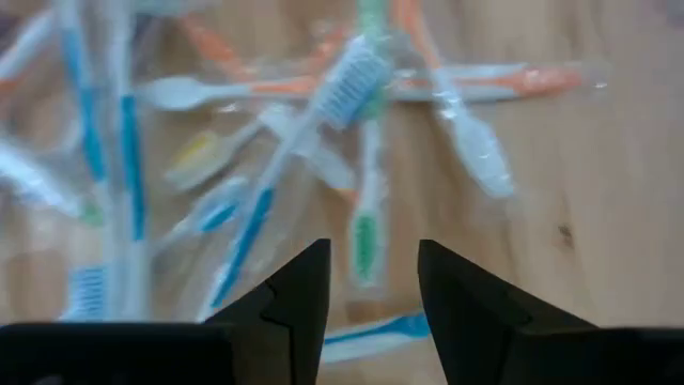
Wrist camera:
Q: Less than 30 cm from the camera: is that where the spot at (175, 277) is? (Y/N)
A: Y
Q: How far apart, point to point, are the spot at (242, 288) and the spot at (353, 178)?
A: 7.6 cm
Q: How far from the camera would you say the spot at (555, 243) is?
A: 15.0 cm
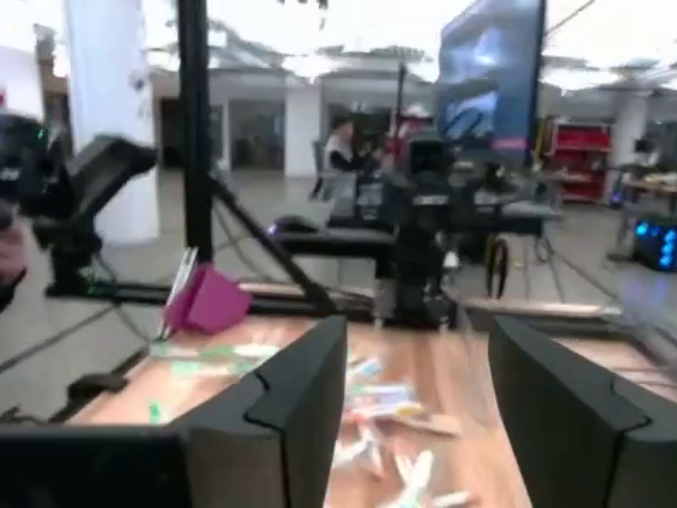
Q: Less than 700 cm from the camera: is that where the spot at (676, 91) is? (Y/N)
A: Y
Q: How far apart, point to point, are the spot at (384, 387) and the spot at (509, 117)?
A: 76.0 cm
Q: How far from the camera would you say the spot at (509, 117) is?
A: 103.0 cm
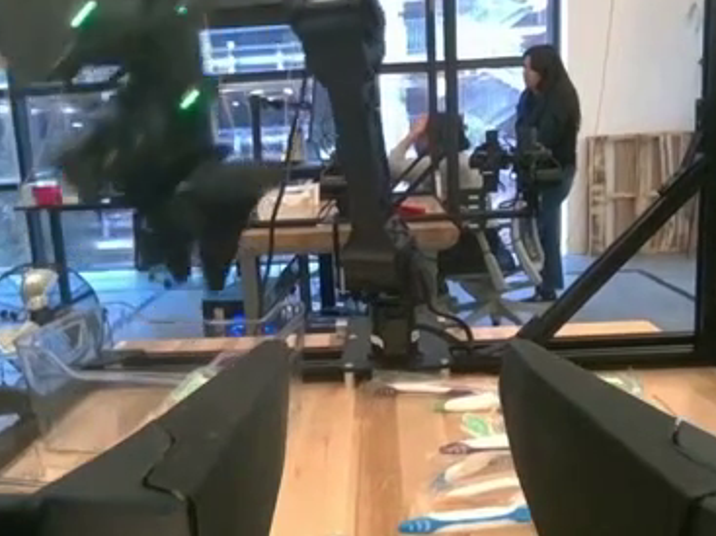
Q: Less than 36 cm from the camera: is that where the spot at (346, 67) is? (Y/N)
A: N
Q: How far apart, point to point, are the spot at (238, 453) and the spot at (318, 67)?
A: 58.8 cm
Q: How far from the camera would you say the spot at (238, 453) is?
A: 7.1 cm
